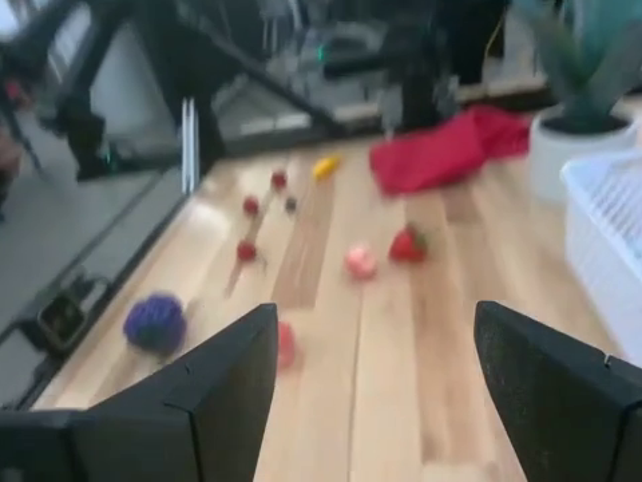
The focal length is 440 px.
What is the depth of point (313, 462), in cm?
27.6
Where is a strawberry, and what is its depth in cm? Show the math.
Location: (407, 249)
Endpoints: (407, 225), (407, 261)
Size in pixels = 261 - 225 = 36 px
True size: about 3.5 cm
Distance = focal length * true size / size in pixels = 440 * 3.5 / 36 = 42.8 cm
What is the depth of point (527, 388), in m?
0.082
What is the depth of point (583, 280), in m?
0.345
